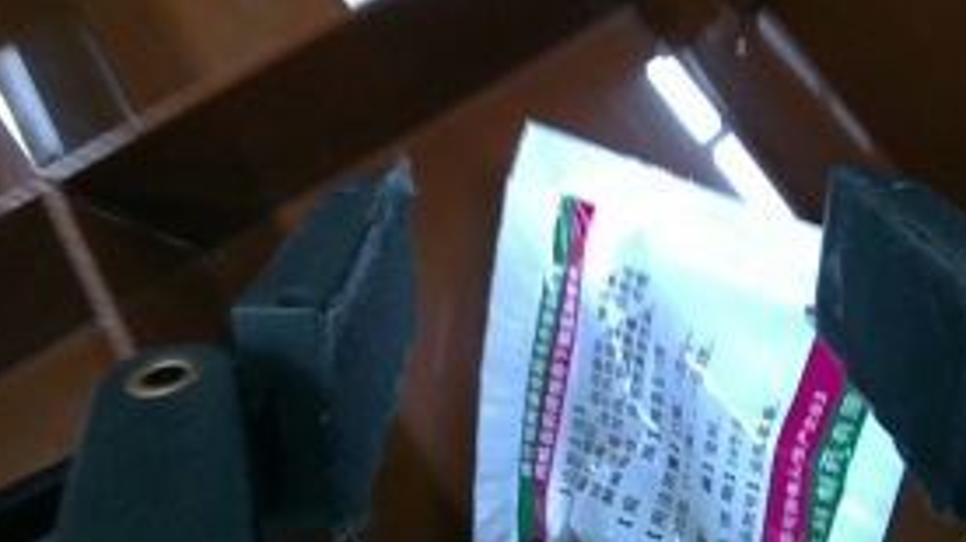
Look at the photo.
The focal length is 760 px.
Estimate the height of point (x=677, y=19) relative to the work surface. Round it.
0.00 m
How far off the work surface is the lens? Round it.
0.14 m
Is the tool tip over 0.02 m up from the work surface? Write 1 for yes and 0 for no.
1
